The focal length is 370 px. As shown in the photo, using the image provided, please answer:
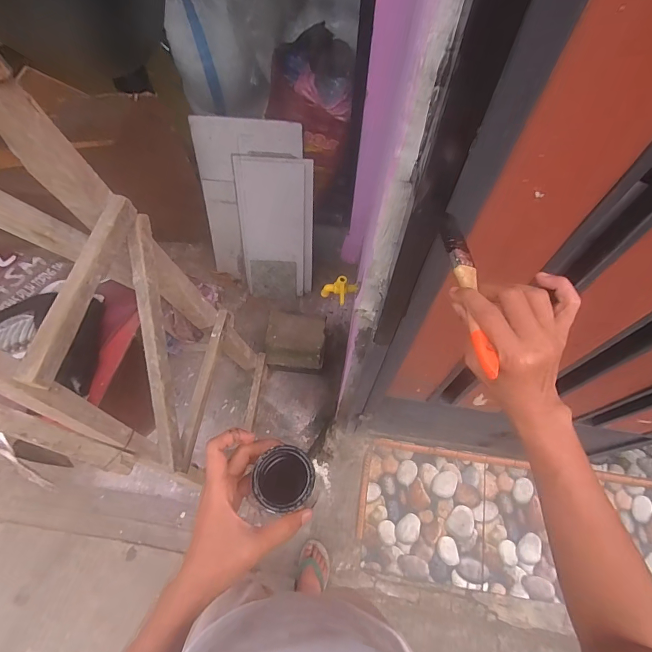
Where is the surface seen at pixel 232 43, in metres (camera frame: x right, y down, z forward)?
(-0.416, -1.256, 1.657)

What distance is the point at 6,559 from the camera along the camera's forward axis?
124.6 cm

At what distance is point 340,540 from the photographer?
1.286 metres

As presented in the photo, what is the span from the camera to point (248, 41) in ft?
5.088

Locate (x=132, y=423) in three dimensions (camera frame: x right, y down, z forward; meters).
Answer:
(-0.636, 0.318, 1.224)

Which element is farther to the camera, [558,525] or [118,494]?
[118,494]

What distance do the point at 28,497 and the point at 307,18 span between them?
2126 millimetres

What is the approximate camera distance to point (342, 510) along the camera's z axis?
1319 mm

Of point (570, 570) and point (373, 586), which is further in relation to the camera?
point (373, 586)

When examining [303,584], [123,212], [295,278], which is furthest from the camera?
[295,278]

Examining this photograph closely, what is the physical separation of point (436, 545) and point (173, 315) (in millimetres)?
1131

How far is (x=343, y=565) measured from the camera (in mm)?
1254

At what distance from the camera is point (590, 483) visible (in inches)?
12.65

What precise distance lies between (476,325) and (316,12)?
1.765 m

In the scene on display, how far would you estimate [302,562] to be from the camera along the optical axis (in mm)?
1231

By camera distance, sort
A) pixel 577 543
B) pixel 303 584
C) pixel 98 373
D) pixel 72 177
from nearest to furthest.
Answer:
pixel 577 543, pixel 72 177, pixel 98 373, pixel 303 584

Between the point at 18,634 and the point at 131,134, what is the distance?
1653mm

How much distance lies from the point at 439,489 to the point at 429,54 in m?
1.322

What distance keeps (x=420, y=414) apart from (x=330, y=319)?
1.995ft

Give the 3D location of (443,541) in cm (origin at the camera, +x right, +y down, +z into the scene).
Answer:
(39.9, 73.0, 126.6)

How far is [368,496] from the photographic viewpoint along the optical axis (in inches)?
51.29

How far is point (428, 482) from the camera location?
1.314m

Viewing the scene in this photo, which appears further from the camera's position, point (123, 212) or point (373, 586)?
point (373, 586)
